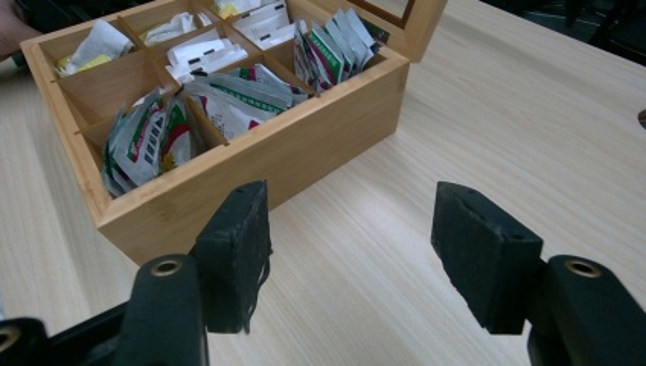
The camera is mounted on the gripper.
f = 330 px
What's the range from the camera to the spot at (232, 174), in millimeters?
204 mm
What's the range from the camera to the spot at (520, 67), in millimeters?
366 mm
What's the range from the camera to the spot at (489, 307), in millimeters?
73 mm
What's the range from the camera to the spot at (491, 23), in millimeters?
427 mm
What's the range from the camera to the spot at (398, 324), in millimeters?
205 mm
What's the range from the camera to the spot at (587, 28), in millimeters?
1609 mm
